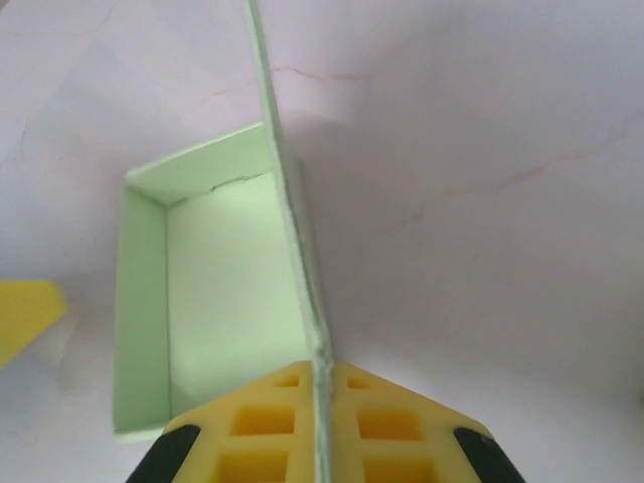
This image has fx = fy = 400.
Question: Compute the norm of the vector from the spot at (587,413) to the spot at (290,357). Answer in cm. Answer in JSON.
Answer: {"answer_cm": 13.9}

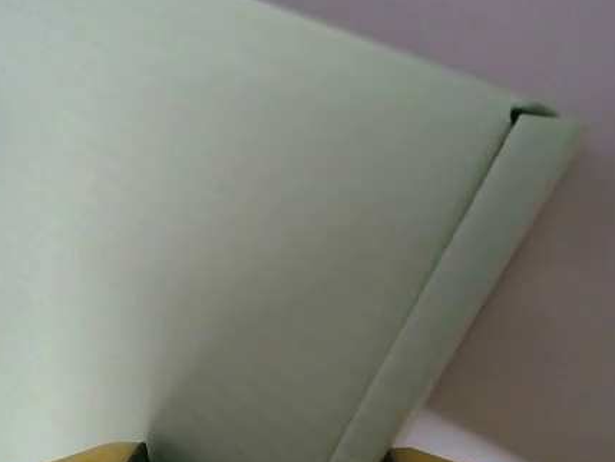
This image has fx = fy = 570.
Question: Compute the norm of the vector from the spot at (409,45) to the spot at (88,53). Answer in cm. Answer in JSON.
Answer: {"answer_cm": 5.7}

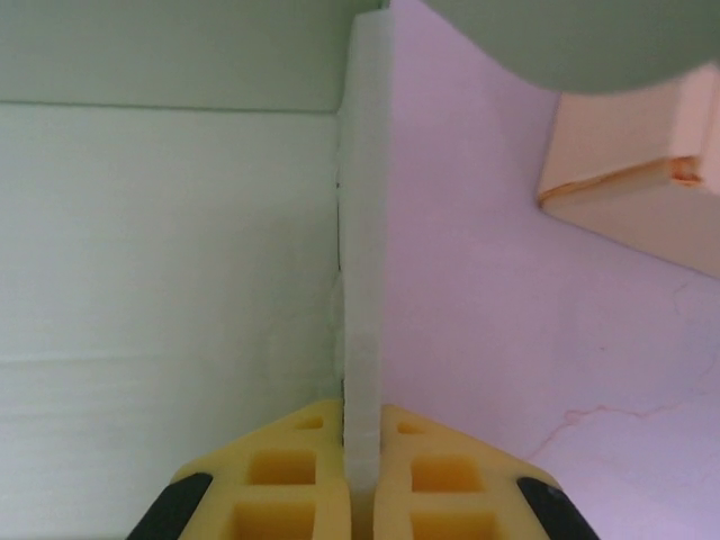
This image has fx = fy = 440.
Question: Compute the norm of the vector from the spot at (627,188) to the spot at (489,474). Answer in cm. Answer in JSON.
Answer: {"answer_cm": 5.8}

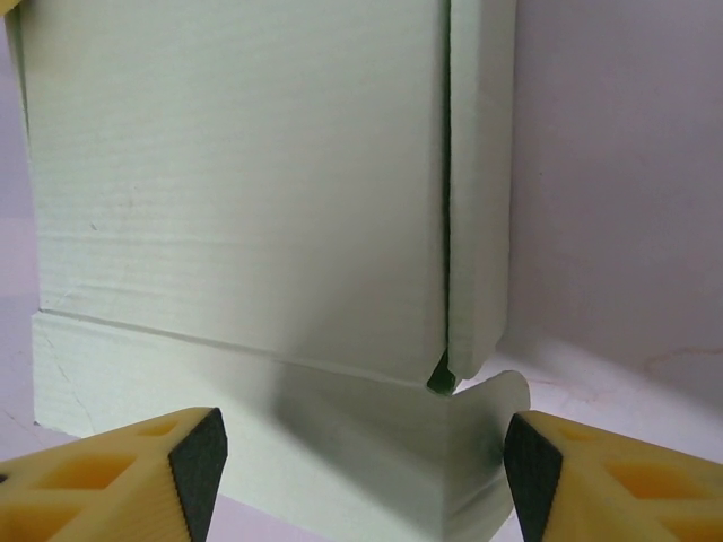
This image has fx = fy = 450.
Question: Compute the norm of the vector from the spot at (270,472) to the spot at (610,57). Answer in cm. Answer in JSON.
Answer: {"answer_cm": 12.8}

